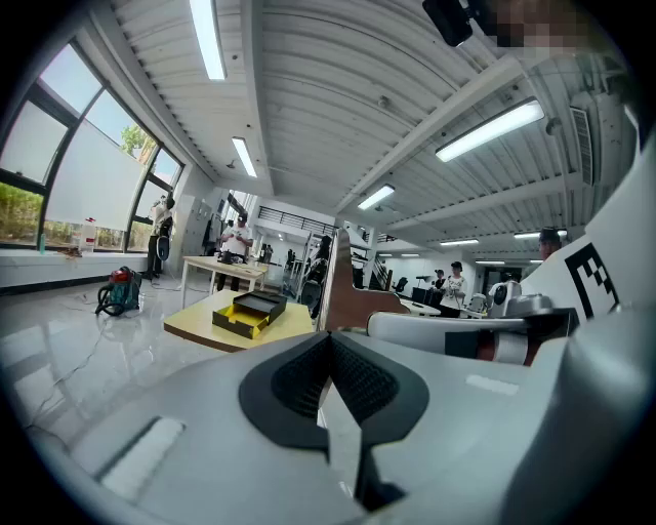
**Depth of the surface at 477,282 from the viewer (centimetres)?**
Roughly 1259.6 centimetres

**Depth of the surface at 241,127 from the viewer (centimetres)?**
Roughly 479.3 centimetres

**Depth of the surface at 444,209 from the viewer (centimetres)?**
Roughly 815.6 centimetres

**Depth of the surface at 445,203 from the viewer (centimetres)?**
Roughly 771.0 centimetres

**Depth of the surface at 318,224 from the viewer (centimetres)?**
Roughly 1424.3 centimetres

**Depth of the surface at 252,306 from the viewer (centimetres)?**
Roughly 174.9 centimetres

